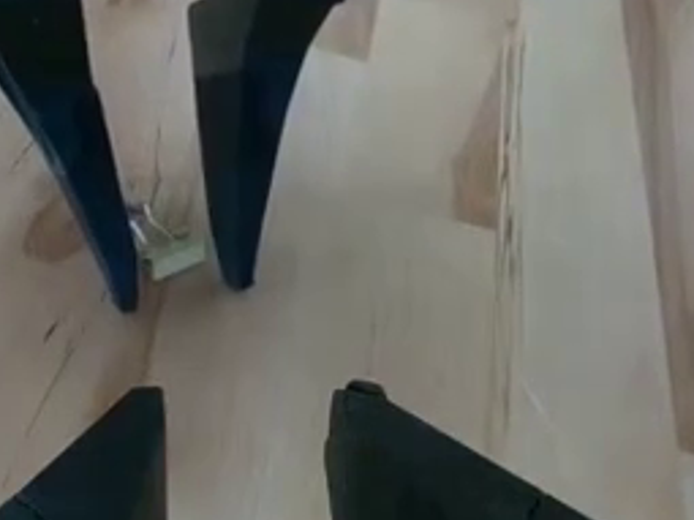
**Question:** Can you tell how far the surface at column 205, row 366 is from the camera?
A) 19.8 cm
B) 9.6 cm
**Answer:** A

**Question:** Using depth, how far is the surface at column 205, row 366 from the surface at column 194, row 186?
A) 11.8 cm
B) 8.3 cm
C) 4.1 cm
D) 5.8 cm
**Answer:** D

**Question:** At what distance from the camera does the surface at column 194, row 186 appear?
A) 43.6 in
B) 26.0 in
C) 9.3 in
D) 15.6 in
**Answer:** C

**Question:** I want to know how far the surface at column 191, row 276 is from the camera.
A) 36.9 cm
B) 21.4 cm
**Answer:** B

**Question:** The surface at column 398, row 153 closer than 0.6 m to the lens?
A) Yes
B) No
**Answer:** A

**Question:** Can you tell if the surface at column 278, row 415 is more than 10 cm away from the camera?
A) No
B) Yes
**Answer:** B

